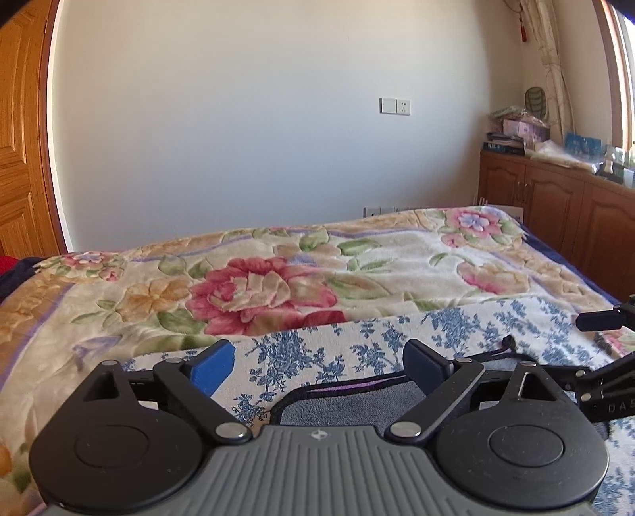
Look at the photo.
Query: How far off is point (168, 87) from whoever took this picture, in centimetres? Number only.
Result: 110.2
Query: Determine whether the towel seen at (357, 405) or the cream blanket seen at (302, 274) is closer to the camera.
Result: towel
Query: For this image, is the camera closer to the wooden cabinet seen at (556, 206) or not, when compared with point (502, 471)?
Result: no
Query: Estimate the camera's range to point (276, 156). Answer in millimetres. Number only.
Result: 1374
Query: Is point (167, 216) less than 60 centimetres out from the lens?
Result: no
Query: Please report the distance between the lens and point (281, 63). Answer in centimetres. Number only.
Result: 116.8
